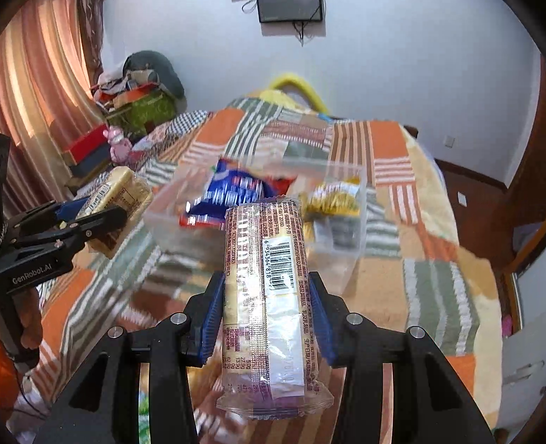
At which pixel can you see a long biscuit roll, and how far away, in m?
[267,252], 0.111 m

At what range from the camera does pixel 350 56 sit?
1016mm

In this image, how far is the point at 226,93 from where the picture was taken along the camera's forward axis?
141.5cm

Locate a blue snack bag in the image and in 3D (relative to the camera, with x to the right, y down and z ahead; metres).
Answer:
(235, 189), at (-0.035, -0.031, 0.203)

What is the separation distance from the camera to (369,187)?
45.5 centimetres

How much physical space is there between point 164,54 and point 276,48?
902mm

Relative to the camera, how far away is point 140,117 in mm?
1213

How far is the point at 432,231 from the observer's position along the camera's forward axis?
33.8 centimetres

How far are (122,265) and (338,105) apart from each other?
4.996 feet

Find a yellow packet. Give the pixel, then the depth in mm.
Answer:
(336, 199), 233 mm

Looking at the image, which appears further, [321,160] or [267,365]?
[321,160]

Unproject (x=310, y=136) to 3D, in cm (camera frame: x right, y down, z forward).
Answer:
(10.3, -23.3, 55.7)

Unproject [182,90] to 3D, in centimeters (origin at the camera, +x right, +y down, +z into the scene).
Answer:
(-70.3, -104.7, 139.0)

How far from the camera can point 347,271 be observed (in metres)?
0.182

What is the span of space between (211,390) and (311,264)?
0.144 meters

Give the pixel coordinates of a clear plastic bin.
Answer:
(344, 168)

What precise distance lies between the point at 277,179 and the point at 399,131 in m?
0.490

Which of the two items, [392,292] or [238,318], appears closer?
[238,318]

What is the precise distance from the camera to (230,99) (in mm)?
1449

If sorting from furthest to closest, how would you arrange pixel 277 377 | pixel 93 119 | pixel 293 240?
pixel 93 119 → pixel 293 240 → pixel 277 377

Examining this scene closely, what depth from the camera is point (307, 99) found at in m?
1.325
